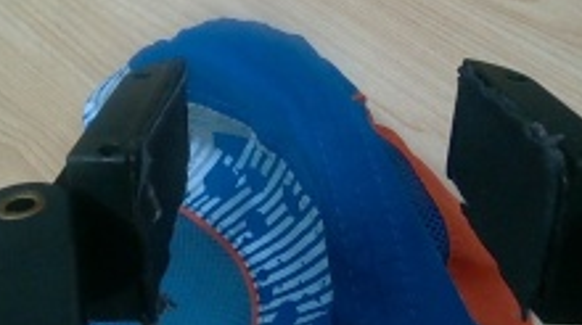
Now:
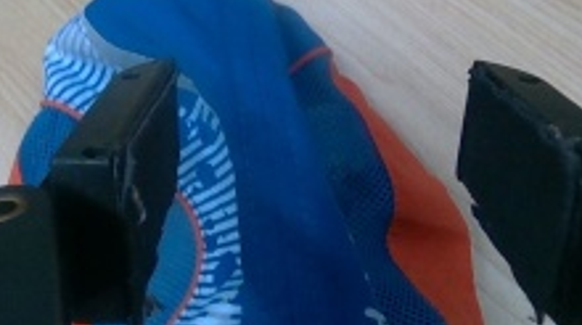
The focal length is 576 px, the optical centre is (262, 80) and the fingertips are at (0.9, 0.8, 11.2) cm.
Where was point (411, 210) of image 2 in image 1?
[463, 249]
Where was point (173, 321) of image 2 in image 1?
out of view
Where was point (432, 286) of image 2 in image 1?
out of view
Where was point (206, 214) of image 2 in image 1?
[258, 264]
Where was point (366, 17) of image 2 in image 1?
[388, 69]
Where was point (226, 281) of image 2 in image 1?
out of view
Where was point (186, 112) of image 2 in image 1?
[232, 159]
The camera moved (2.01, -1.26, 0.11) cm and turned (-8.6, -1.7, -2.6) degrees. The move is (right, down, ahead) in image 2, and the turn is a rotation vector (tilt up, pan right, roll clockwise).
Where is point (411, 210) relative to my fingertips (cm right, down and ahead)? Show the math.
Same point in image 1: (463, 249)
Lens distortion: small
With the camera's turn undone = (463, 249) rotated by (8.6, 1.7, 2.6) degrees = (470, 169)
Shift in x = 470 - 411 = 59 px
Pixels from centre = 470 - 262 = 208 px
Depth = (focal length * move right - pixels from centre * move ahead) / shift = (576 * 2.01 - 208 * 0.11) / 59 = (1157.76 - 22.88) / 59 = 1134.88 / 59 = 19.2 cm
Right of the camera = (x - centre x) * depth / focal length = (411 - 262) * 19.2 / 576 = 5.0 cm
Down from the camera = (y - centre y) * depth / focal length = (210 - 80) * 19.2 / 576 = 4.3 cm
From the fingertips = (right, down, depth) - fingertips = (5.0, 4.3, 19.2) - (0.9, 0.8, 11.2) = (4.1, 3.5, 8.0) cm
Between the fingers? no
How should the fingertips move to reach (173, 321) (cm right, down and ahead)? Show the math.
Same point in image 1: out of view, so can't triangulate
Depth: about 16.7 cm
Right of the camera = (x - centre x) * depth / focal length = (173 - 262) * 16.7 / 576 = -2.6 cm
Down from the camera = (y - centre y) * depth / focal length = (321 - 80) * 16.7 / 576 = 7.0 cm
From the fingertips = (right, down, depth) - fingertips = (-2.6, 7.0, 16.7) - (0.9, 0.8, 11.2) = (-3.5, 6.2, 5.5) cm
Between the fingers? no
